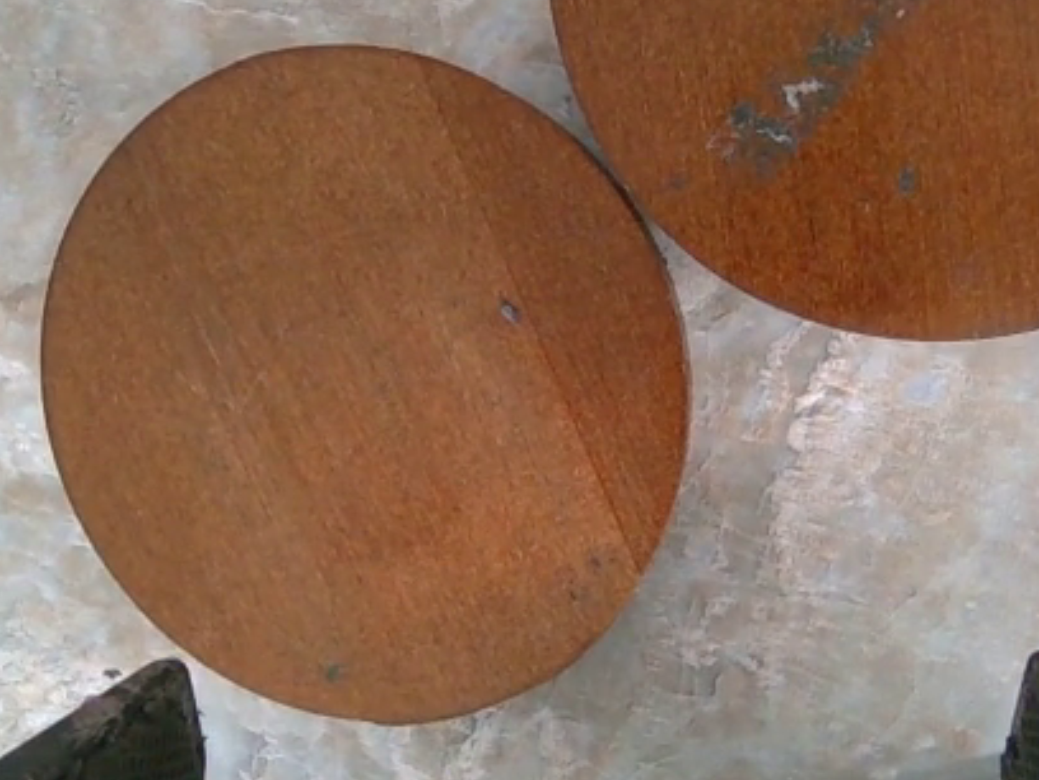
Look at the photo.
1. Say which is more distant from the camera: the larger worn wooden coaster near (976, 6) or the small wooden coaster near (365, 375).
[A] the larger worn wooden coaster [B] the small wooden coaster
B
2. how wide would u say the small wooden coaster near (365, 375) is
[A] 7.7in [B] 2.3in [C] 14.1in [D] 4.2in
D
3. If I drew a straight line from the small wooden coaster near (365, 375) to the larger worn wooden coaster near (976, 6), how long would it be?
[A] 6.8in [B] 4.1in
B
